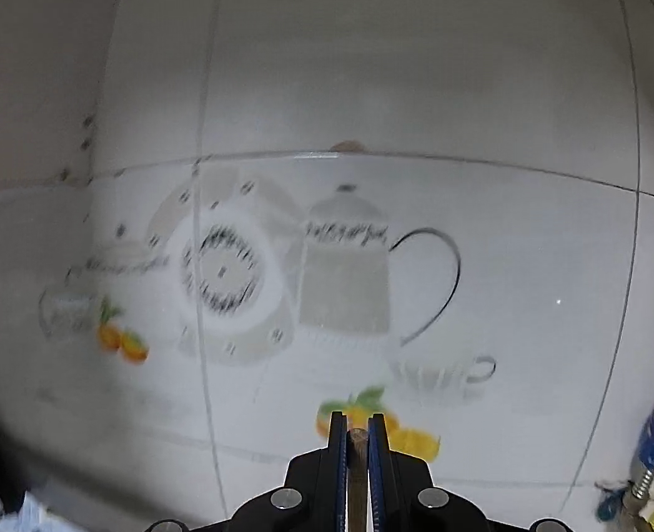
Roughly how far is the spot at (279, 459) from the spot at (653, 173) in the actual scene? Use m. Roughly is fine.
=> About 0.38 m apart.
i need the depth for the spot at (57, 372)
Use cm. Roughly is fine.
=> Roughly 35 cm.
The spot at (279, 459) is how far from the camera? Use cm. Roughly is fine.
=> The spot at (279, 459) sits about 30 cm away.
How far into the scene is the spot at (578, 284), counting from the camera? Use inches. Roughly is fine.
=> About 9 in.
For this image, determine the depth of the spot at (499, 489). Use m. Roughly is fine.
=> 0.26 m, roughly.
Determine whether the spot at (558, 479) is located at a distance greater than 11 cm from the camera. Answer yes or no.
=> Yes
